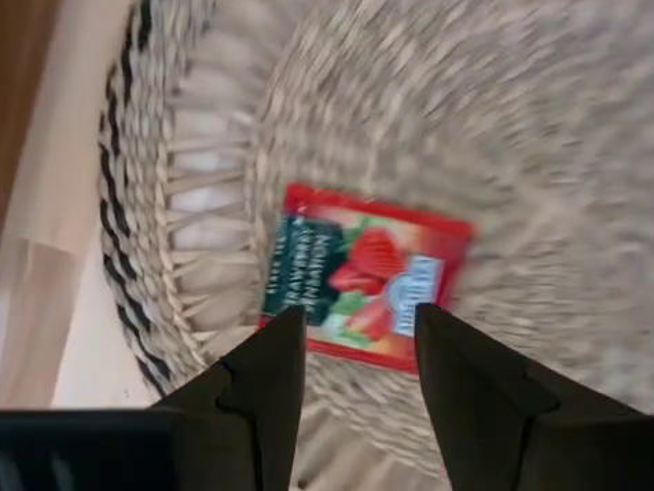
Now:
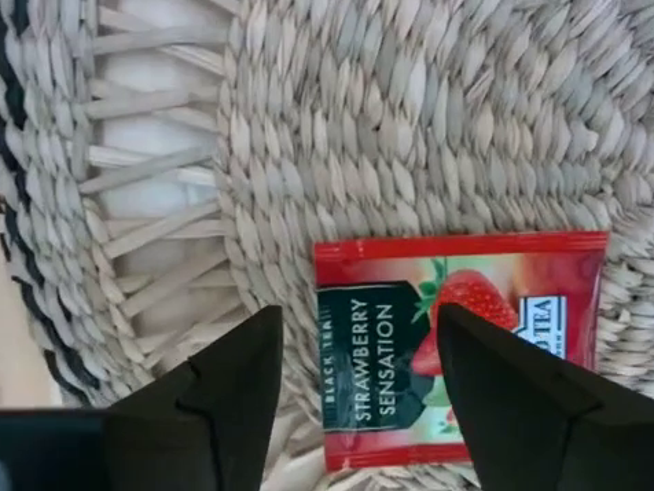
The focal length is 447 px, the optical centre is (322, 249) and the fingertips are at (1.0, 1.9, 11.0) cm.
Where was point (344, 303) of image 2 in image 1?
[296, 228]
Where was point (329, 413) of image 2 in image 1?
[268, 301]
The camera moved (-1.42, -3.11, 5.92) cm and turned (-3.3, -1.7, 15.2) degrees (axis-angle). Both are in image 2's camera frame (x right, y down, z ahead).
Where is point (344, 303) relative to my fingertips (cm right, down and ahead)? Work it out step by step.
In image 1: (296, 228)
Lens distortion: small
With the camera's turn undone = (296, 228) rotated by (3.3, 1.7, -15.2) degrees = (301, 208)
Disparity in y = 208 - 303 = -95 px
Pixels from centre = 208 - 249 = -41 px
Depth = (focal length * move down - pixels from centre * move ahead) / disparity = (447 * (-3.11) - (-41) * 5.92) / (-95) = (-1390.17 - (-242.72)) / (-95) = -1147.45 / (-95) = 12.1 cm
Right of the camera = (x - centre x) * depth / focal length = (344 - 322) * 12.1 / 447 = 0.6 cm
Down from the camera = (y - centre y) * depth / focal length = (303 - 249) * 12.1 / 447 = 1.5 cm
From the fingertips = (right, down, depth) - fingertips = (0.6, 1.5, 12.1) - (1.0, 1.9, 11.0) = (-0.4, -0.4, 1.1) cm
Between the fingers? maybe
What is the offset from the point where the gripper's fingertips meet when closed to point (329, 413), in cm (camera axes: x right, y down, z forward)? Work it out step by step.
In image 1: (268, 301)
Lens distortion: small
With the camera's turn undone = (268, 301) rotated by (3.3, 1.7, -15.2) degrees = (294, 286)
Disparity in y = 286 - 413 = -127 px
Pixels from centre = 286 - 249 = 37 px
Depth = (focal length * move down - pixels from centre * move ahead) / disparity = (447 * (-3.11) - 37 * 5.92) / (-127) = (-1390.17 - 219.04) / (-127) = -1609.21 / (-127) = 12.7 cm
Right of the camera = (x - centre x) * depth / focal length = (329 - 322) * 12.7 / 447 = 0.2 cm
Down from the camera = (y - centre y) * depth / focal length = (413 - 249) * 12.7 / 447 = 4.7 cm
From the fingertips = (right, down, depth) - fingertips = (0.2, 4.7, 12.7) - (1.0, 1.9, 11.0) = (-0.8, 2.8, 1.7) cm
Between the fingers? no
